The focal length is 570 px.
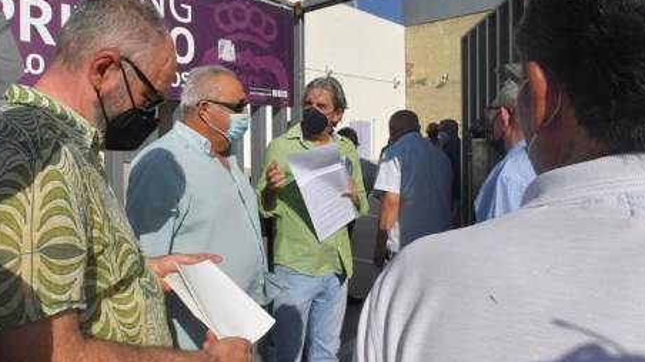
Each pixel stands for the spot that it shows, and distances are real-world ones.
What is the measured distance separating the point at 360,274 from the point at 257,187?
3670mm

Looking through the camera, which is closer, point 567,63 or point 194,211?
point 567,63

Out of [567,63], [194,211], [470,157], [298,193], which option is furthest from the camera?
[470,157]

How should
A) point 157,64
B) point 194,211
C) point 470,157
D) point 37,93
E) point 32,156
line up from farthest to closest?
point 470,157, point 194,211, point 157,64, point 37,93, point 32,156

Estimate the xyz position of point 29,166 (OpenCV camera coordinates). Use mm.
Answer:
(-613, -31, 1143)

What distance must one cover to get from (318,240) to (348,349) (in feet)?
5.22

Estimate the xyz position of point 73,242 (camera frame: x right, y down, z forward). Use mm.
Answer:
(-518, 129, 1140)

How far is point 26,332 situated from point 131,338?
311 mm

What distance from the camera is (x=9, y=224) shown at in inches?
43.1

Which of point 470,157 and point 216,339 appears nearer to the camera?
point 216,339

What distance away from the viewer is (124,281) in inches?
53.7

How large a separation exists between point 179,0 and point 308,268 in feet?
5.56

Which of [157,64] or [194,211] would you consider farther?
[194,211]

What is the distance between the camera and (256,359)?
3.33m

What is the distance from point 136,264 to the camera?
1.40 metres

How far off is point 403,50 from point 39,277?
25.5 meters

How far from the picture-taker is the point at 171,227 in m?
2.30

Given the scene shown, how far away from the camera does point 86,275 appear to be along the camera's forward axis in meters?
1.26

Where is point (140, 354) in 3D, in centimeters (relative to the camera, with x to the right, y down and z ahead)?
(-42, 40, 128)

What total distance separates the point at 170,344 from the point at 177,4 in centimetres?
224

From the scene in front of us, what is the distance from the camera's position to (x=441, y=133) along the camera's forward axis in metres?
7.59

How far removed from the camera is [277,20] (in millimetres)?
3879

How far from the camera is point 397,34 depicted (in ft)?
82.7
